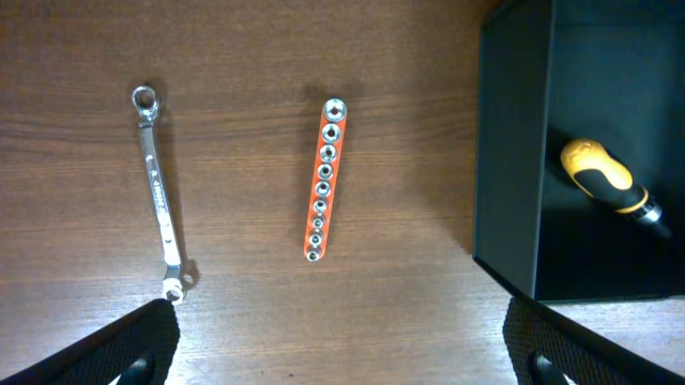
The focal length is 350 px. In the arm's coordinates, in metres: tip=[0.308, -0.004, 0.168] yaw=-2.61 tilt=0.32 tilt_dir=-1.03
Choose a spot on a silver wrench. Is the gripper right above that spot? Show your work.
Silver wrench: at (143, 97)
Spot straight below the gripper: (343, 206)
Offset right in the picture ≈ -0.150 m
Offset up in the picture ≈ 0.080 m
Picture right, in the arm's axes = (cos(yaw), sin(yaw)) = (cos(-2.61), sin(-2.61)) = (-0.862, -0.507)
Picture up, in the arm's axes = (-sin(yaw), cos(yaw)) = (0.507, -0.862)
Move = offset right · picture right + offset up · picture up = -0.150 · (-0.862, -0.507) + 0.080 · (0.507, -0.862) = (0.170, 0.007) m
New position = tip + move = (0.308, -0.004) + (0.170, 0.007) = (0.478, 0.003) m
Distance to move = √(0.170² + 0.007²) = 0.170 m
Lined up (within 0.02 m)? 0.170 ≥ 0.02, so no
